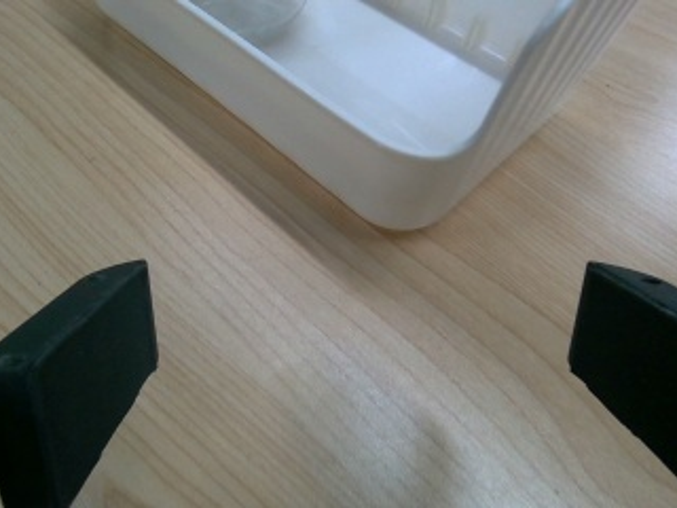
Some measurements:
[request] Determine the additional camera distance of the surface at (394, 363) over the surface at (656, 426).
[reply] approximately 71 mm
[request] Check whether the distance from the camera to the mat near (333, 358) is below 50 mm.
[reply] I can't see the mat here.
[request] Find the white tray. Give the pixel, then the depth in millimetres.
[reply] (424, 159), 128 mm
